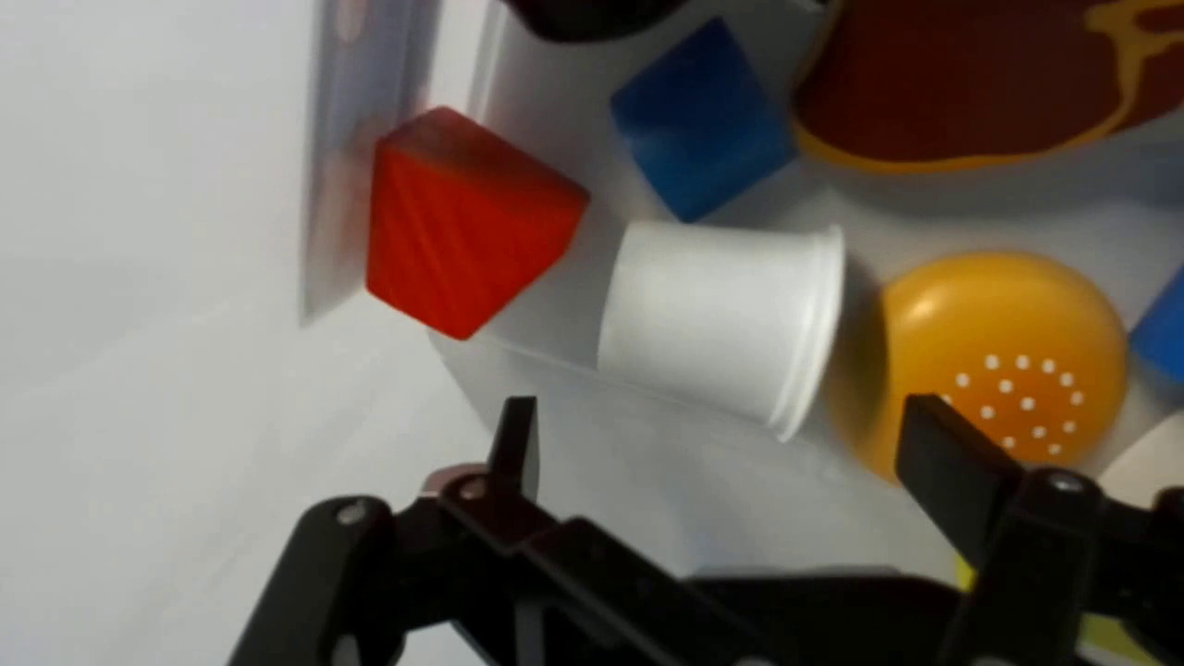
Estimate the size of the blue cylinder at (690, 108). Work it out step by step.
Actual size ≈ 3.3 cm
Opposite edges: (658, 59), (744, 190)
Size in pixels = √((744 − 658)² + (190 − 59)²) = 157 px
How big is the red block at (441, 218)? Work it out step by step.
Actual size ≈ 3.6 cm
Opposite edges: (374, 178), (537, 277)
Size in pixels = √((537 − 374)² + (277 − 178)²) = 191 px
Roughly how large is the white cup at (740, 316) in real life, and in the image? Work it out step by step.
Actual size ≈ 4.7 cm
Opposite edges: (610, 284), (833, 339)
Size in pixels = √((833 − 610)² + (339 − 284)²) = 230 px
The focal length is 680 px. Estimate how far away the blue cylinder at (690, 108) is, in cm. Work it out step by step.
Distance from the camera = focal length × actual size / size in pixels = 680 × 3.3 / 157 = 14.3 cm
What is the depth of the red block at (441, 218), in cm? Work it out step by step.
Distance from the camera = focal length × actual size / size in pixels = 680 × 3.6 / 191 = 12.8 cm
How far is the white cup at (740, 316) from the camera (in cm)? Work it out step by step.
Distance from the camera = focal length × actual size / size in pixels = 680 × 4.7 / 230 = 13.9 cm
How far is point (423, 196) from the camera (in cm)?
13.0
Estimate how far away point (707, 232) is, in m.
0.148
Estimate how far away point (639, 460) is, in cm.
21.1
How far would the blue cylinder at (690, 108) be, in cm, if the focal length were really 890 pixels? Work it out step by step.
Distance from the camera = focal length × actual size / size in pixels = 890 × 3.3 / 157 = 18.7 cm
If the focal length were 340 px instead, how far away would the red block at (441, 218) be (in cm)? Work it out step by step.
Distance from the camera = focal length × actual size / size in pixels = 340 × 3.6 / 191 = 6.4 cm
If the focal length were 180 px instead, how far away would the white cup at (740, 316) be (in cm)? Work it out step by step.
Distance from the camera = focal length × actual size / size in pixels = 180 × 4.7 / 230 = 3.7 cm
